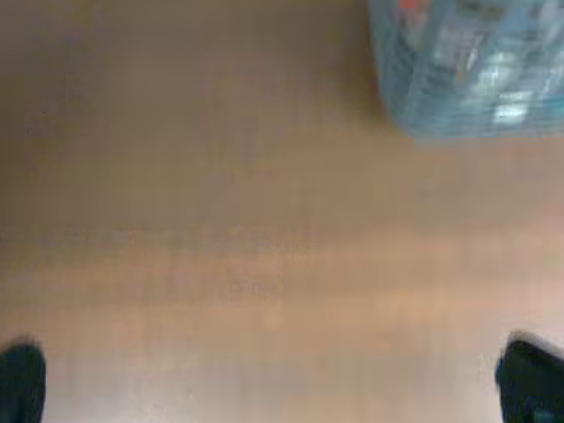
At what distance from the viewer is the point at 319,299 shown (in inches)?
16.22

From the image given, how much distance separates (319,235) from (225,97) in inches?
7.12

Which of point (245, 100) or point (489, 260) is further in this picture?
point (245, 100)

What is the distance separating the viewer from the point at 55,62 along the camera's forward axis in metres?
0.508

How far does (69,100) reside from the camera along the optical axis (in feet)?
1.621

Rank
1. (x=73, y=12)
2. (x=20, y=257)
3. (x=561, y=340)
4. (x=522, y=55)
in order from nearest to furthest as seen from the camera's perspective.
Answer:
(x=522, y=55) < (x=561, y=340) < (x=20, y=257) < (x=73, y=12)

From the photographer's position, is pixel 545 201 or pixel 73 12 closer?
pixel 545 201

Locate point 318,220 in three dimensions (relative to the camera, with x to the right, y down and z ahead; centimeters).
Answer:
(3.6, 0.9, 42.9)

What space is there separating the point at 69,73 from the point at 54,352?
496 mm

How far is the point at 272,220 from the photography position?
1.426ft

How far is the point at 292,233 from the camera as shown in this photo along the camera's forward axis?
429mm

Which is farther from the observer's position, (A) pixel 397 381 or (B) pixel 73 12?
(B) pixel 73 12

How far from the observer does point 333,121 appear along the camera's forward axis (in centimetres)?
45.0

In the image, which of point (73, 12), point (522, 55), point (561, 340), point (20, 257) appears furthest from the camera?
point (73, 12)

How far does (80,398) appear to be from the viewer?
0.418 m

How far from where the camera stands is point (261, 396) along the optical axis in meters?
0.399

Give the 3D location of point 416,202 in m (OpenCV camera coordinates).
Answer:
(0.130, -0.008, 0.421)

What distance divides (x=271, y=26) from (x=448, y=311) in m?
0.351

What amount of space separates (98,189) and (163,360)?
19.0 centimetres

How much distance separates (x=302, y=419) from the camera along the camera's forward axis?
0.390 metres

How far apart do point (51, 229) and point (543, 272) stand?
19.14 inches

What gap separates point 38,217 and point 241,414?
0.962 ft

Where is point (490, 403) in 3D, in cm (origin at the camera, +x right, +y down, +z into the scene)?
(18.1, 16.6, 37.5)
